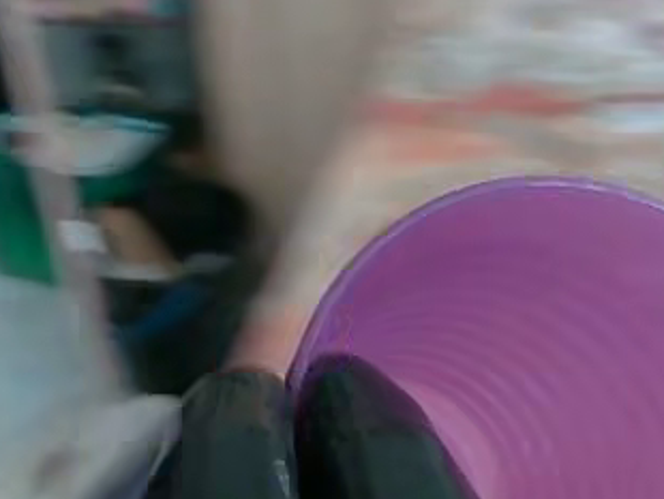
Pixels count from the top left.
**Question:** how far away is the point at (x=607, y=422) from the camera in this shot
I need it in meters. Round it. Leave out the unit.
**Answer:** 0.14

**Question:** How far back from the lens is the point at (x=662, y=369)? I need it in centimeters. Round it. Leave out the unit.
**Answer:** 13

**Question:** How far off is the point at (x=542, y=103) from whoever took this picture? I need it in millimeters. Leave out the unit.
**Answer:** 522

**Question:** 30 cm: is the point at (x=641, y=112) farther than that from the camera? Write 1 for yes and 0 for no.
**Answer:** 1

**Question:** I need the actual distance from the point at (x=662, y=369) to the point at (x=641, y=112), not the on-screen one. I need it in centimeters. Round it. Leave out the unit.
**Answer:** 40

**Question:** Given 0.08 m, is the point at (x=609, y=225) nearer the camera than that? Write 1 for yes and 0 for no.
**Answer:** 0

